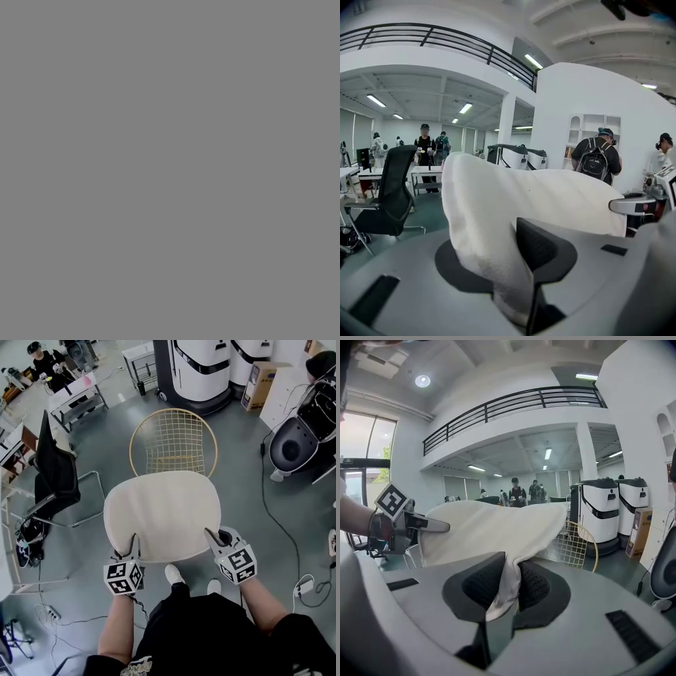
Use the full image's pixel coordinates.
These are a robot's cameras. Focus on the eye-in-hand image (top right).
Query: Has the spot at (448, 93) got more than 400 centimeters of space between it and the camera?
Result: Nope
Query: From this vantage point, how far off is the spot at (587, 116)?
Result: About 149 centimeters
Query: distance camera the spot at (423, 119)
Result: About 435 centimeters
